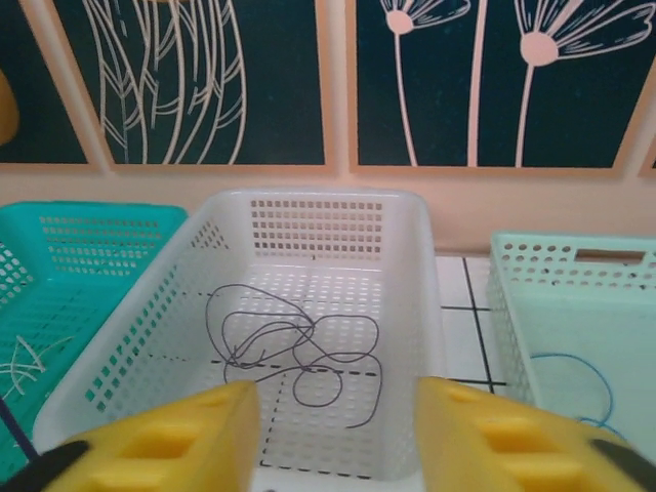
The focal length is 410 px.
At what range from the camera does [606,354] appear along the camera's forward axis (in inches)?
15.65

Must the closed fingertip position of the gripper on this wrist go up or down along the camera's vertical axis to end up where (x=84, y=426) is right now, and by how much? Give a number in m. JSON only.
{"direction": "down", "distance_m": 0.087}

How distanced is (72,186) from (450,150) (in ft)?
1.824

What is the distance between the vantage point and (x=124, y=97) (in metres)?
0.521

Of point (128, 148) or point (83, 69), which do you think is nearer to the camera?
point (83, 69)

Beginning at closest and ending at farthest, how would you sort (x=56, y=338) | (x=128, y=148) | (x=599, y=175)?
(x=56, y=338)
(x=599, y=175)
(x=128, y=148)

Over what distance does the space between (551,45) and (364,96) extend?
0.203m

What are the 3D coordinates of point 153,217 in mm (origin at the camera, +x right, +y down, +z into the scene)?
(-208, -39, 480)

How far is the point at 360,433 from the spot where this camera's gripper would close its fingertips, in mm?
280

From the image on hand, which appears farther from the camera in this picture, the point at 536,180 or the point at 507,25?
the point at 536,180

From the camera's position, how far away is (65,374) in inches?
11.51

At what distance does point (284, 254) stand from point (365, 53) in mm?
262

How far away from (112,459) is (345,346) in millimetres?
372

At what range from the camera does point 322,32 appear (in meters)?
0.443

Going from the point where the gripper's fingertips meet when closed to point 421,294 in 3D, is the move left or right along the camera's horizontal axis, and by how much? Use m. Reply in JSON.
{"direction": "right", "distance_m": 0.077}

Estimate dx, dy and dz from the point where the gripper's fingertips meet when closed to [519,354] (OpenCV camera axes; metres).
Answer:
(0.150, 0.048, 0.227)

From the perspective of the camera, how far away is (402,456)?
0.290 metres

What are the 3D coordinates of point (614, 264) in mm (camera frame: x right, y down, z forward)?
(307, 16, 430)

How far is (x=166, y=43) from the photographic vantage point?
1.554 ft

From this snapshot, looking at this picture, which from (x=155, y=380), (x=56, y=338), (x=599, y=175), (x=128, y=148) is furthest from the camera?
(x=128, y=148)

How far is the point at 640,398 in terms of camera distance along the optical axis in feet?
1.173

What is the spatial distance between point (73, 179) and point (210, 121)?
10.05 inches

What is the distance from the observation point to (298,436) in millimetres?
346

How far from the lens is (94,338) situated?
0.312m

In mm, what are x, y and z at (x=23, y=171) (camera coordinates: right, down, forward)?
(-465, -120, 612)

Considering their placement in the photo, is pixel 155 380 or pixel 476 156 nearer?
pixel 155 380
